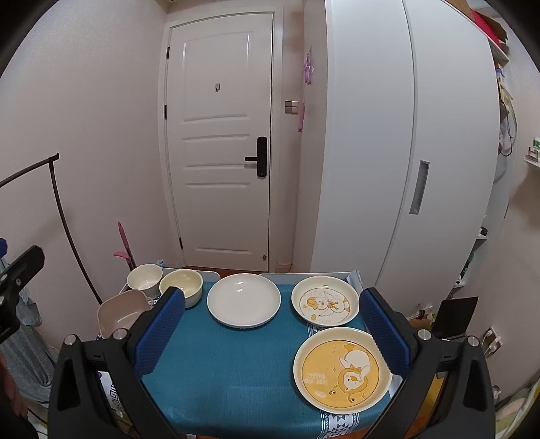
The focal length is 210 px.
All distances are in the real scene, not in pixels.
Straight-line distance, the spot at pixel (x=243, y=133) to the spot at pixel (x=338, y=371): one hundred twenty centimetres.
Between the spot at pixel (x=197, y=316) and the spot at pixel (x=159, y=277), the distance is sixteen centimetres.
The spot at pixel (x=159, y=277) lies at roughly forty-seven centimetres from the camera.
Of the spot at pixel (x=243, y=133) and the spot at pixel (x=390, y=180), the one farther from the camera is the spot at pixel (x=243, y=133).
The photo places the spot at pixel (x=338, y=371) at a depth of twenty-nine centimetres.
